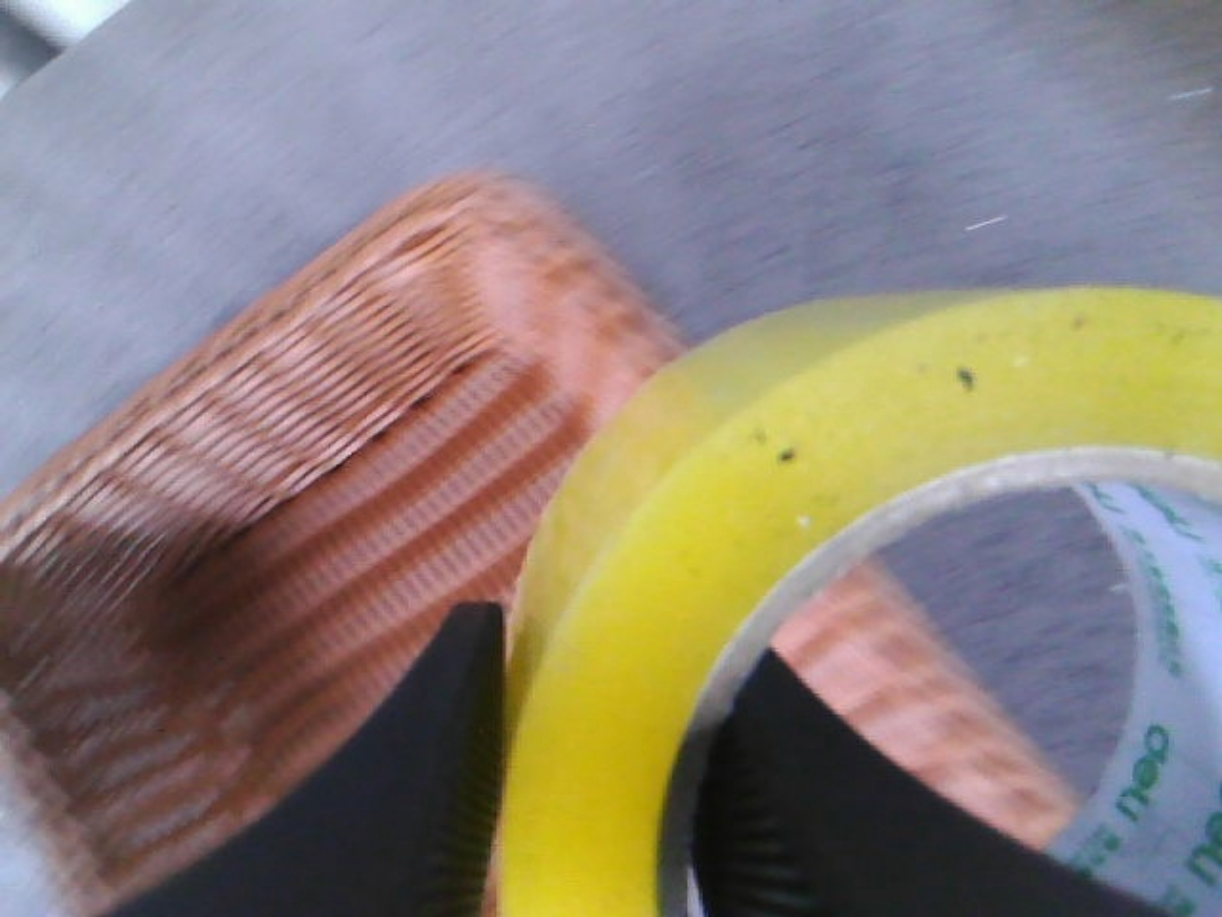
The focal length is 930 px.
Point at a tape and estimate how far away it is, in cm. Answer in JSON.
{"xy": [829, 425], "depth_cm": 7.9}
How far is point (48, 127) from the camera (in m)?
0.427
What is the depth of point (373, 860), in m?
0.062
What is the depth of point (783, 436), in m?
0.079
